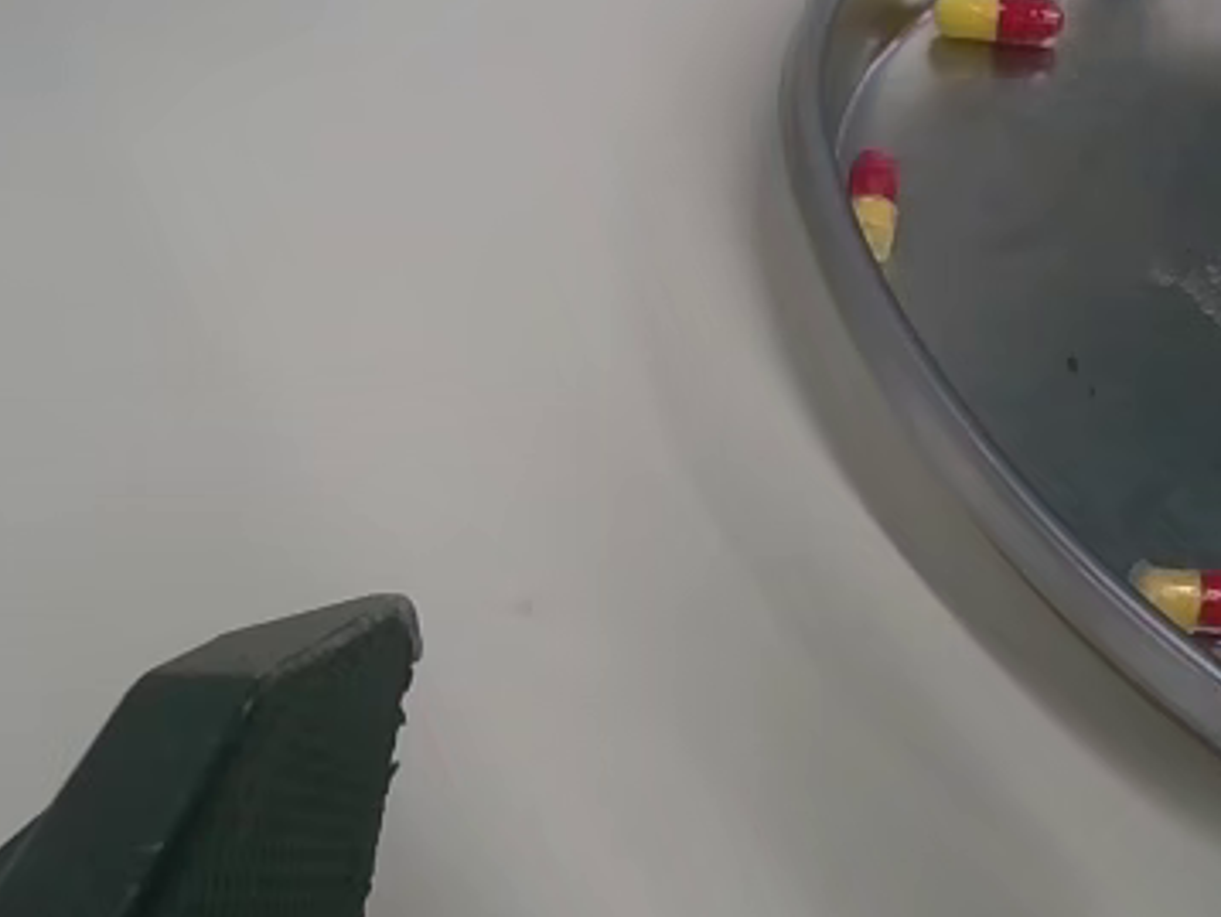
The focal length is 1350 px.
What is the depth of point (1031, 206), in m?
0.204
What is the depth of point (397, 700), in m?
0.096
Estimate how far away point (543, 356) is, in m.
0.187
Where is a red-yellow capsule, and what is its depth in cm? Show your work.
Location: (973, 18)
Edge pixels: (935, 15), (1061, 22)
Apparent size = √((1061 − 935)² + (22 − 15)²) = 126 px
Real size ≈ 2.0 cm
Depth = focal length × real size / apparent size = 1350 × 2.0 / 126 = 21.4 cm
